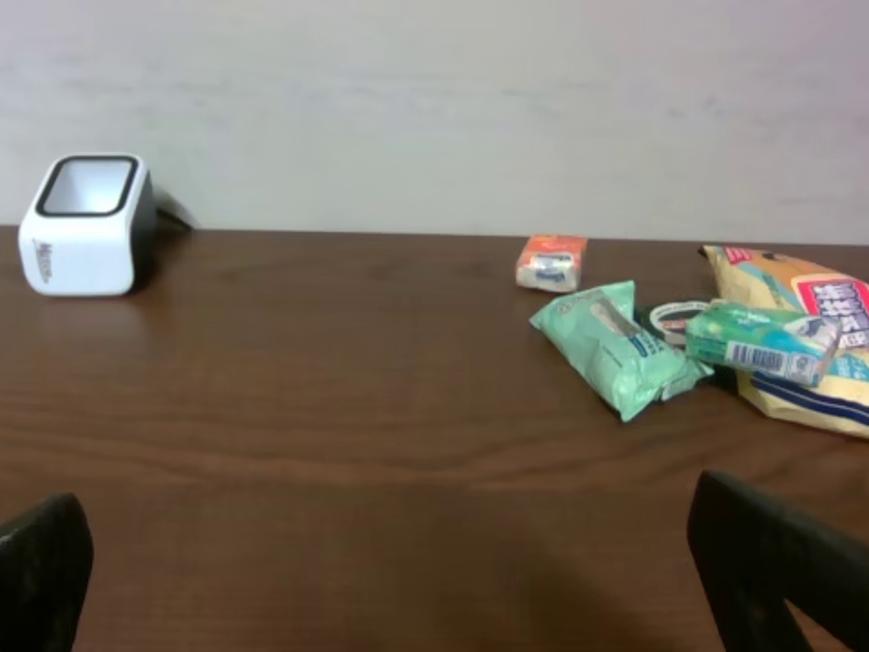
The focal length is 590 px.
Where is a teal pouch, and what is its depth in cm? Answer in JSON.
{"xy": [632, 368], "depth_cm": 36.5}
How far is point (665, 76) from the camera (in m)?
0.535
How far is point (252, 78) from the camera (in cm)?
54.0
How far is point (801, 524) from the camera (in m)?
0.071
